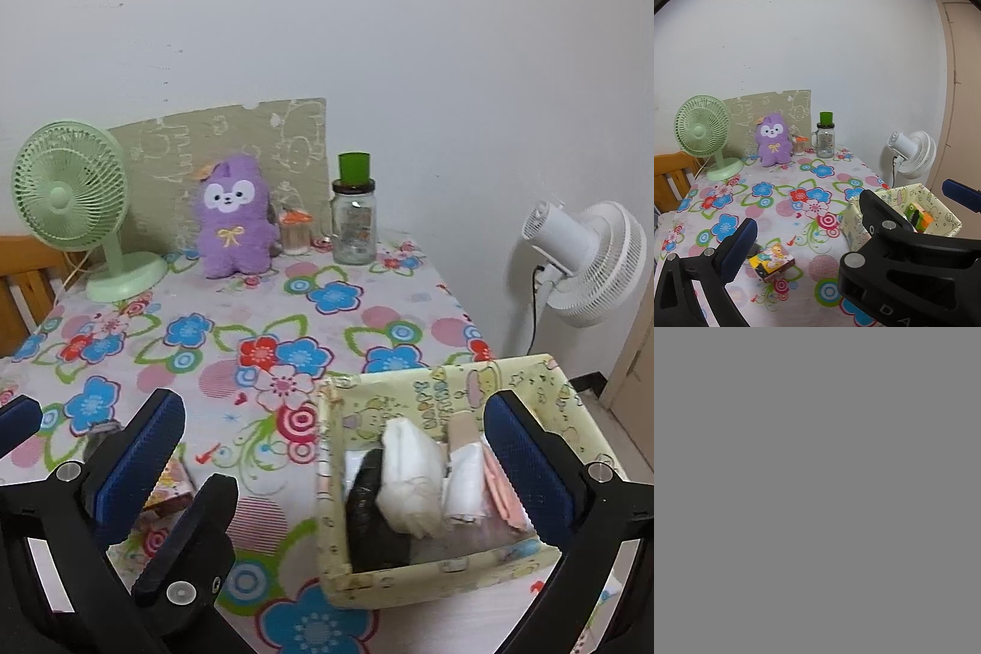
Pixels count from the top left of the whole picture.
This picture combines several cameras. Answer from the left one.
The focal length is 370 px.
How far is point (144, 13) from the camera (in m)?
0.486
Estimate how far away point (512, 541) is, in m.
0.203
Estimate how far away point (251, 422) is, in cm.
35.4
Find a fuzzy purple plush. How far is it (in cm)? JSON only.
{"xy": [234, 224], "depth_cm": 60.3}
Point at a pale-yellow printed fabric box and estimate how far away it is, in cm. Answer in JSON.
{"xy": [447, 564], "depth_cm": 14.0}
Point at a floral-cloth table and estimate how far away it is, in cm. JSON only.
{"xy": [276, 298], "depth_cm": 55.9}
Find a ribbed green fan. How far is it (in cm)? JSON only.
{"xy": [77, 202], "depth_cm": 44.1}
